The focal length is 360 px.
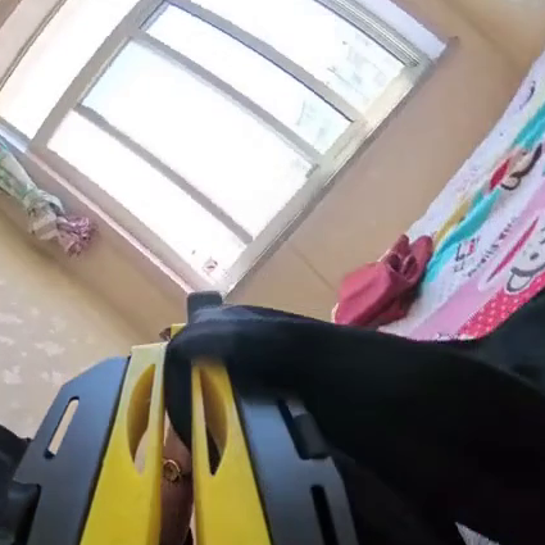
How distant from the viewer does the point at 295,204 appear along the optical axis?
168.2 cm

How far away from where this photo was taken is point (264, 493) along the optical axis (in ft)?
0.213

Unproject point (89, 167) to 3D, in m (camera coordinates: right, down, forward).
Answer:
(-0.954, -0.620, 1.780)

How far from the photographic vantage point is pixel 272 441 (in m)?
0.079

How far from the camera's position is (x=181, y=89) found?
177.2cm

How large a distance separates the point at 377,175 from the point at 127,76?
4.529ft

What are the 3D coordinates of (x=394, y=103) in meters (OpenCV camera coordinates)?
(0.574, -0.765, 1.567)

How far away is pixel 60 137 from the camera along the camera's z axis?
1.772m

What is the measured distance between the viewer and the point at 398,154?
155.3 cm

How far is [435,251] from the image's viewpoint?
862 millimetres

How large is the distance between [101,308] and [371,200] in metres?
1.300

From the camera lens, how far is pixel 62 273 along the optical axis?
4.942 ft

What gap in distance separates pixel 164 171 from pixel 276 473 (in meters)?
1.881

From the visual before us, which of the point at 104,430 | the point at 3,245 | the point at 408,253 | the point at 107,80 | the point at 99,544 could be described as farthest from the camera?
the point at 107,80

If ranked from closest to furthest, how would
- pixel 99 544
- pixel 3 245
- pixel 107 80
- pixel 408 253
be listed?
pixel 99 544
pixel 408 253
pixel 3 245
pixel 107 80

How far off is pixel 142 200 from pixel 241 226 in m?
0.529

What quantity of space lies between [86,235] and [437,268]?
4.643 ft

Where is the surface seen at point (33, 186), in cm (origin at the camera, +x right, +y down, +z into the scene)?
(-109.8, -47.4, 146.7)

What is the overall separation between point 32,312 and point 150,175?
97.0 centimetres

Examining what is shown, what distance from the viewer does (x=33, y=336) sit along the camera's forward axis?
1.005 m

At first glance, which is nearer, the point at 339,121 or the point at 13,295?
the point at 13,295

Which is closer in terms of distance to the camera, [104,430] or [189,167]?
[104,430]

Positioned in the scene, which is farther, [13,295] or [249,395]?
[13,295]
